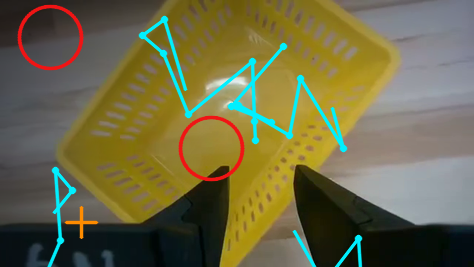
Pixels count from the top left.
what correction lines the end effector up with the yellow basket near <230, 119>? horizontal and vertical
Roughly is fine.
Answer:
2 cm left, 0 cm up.
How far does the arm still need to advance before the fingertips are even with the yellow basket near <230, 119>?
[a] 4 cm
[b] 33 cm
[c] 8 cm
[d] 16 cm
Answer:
[c] 8 cm
